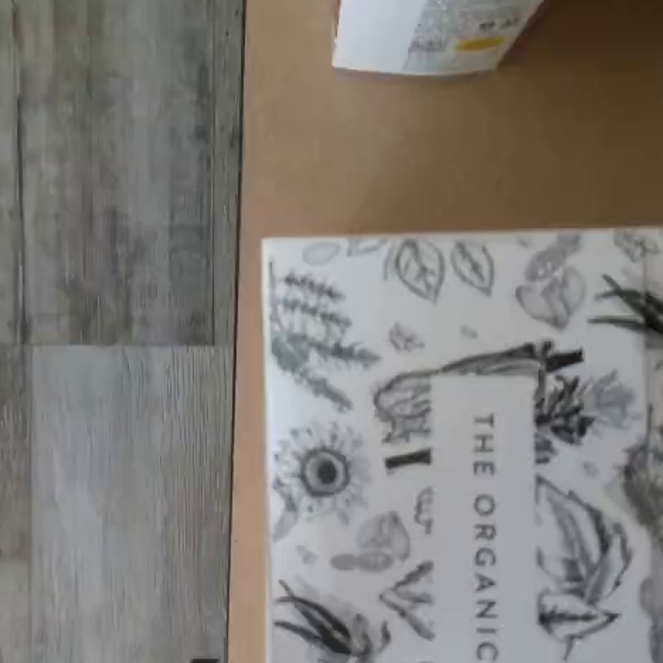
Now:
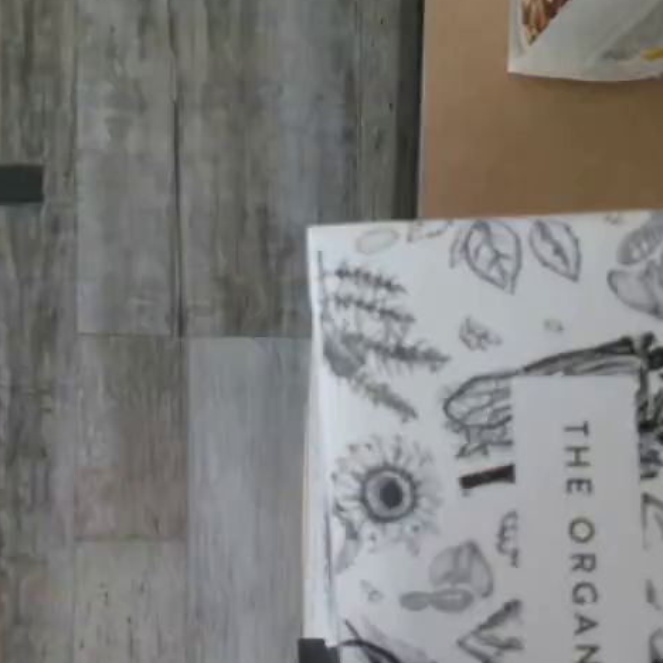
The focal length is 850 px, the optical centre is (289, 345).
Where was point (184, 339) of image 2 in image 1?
[28, 347]
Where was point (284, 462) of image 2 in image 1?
[133, 478]
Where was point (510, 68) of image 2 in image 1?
[333, 63]
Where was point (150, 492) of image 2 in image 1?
out of view
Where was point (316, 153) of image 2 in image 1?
[168, 152]
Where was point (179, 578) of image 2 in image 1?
[22, 600]
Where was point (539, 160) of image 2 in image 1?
[365, 161]
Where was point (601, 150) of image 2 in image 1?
[430, 150]
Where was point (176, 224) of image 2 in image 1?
[19, 226]
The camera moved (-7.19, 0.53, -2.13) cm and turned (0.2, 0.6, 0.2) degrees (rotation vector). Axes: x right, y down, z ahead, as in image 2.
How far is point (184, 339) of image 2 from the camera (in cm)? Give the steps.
Match in image 1: (28, 347)
Lens distortion: small
Without the rotation = (28, 347) rotated by (-0.2, -0.6, -0.2) degrees = (18, 351)
Shift in x = 18 − 184 = -166 px
Pixels from centre = 18 − 289 = -271 px
Depth = (focal length × move right − pixels from centre × move ahead) ÷ shift = (850 × (-7.19) − (-271) × (-2.13)) ÷ (-166) = (-6111.5 − 577.23) ÷ (-166) = -6688.73 ÷ (-166) = 40.3 cm
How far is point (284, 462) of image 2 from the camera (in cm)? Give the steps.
Match in image 1: (133, 478)
Lens distortion: small
Without the rotation = (133, 478) rotated by (-0.2, -0.6, -0.2) degrees = (124, 482)
Shift in x = 124 − 284 = -160 px
Pixels from centre = 124 − 289 = -165 px
Depth = (focal length × move right − pixels from centre × move ahead) ÷ shift = (850 × (-7.19) − (-165) × (-2.13)) ÷ (-160) = (-6111.5 − 351.45) ÷ (-160) = -6462.95 ÷ (-160) = 40.4 cm
